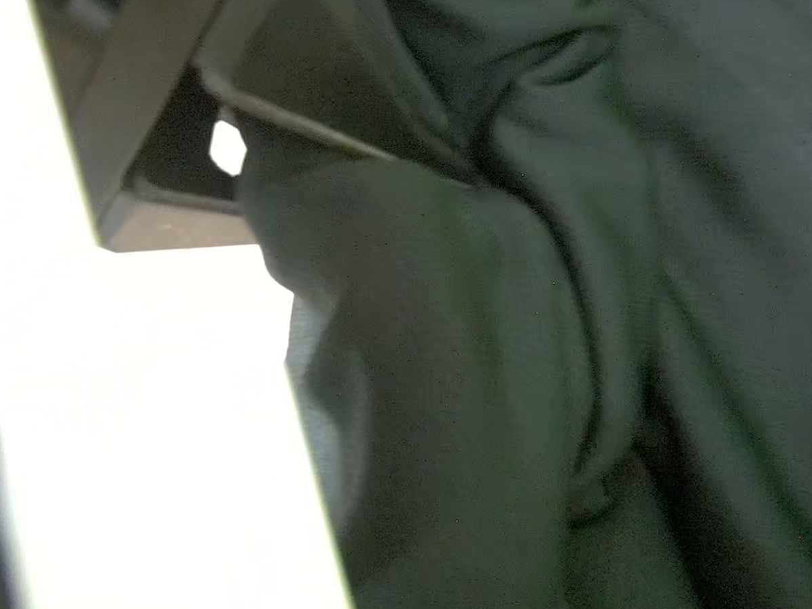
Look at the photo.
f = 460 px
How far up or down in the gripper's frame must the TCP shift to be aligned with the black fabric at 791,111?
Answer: Up 77 mm.
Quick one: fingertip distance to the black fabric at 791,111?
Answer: 98 mm.
